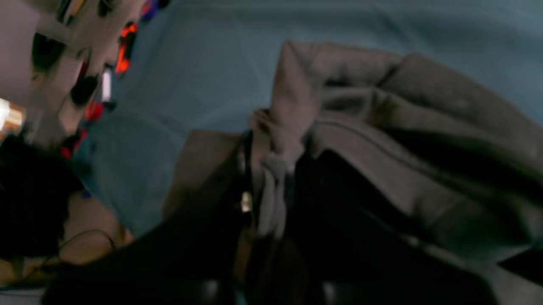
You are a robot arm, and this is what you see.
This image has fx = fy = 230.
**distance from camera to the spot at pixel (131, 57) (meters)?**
It's roughly 0.487m from the lens.

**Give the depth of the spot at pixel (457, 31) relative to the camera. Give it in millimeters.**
196mm from the camera.

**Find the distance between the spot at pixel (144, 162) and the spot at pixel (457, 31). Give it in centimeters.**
Close to 41.5cm.

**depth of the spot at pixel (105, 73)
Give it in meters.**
Close to 0.514m.

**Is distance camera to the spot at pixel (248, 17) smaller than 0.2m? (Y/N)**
N

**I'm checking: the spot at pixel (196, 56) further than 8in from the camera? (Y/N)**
Y

